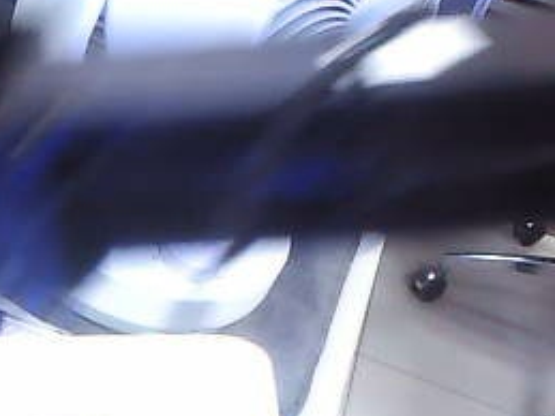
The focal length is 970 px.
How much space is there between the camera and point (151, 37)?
49.4 cm

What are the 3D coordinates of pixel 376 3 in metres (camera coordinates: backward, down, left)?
(-0.546, -0.115, -0.055)

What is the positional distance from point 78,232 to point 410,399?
5.482 feet

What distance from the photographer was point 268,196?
0.217 meters

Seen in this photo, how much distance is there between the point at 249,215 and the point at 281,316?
47.3 centimetres

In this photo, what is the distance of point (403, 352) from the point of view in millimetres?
1912

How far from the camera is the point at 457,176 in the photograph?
0.229 metres

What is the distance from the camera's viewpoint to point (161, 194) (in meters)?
0.211

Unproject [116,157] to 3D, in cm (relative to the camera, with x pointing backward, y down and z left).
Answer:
(-20.6, -1.1, 3.4)

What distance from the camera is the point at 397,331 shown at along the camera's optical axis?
6.419 feet

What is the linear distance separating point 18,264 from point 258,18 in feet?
0.892

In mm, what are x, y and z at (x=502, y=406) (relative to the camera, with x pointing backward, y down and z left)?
(-1880, 371, -419)

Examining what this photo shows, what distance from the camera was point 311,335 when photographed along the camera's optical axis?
2.261 feet

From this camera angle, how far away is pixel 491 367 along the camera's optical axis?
6.405 feet

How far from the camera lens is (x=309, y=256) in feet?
2.468
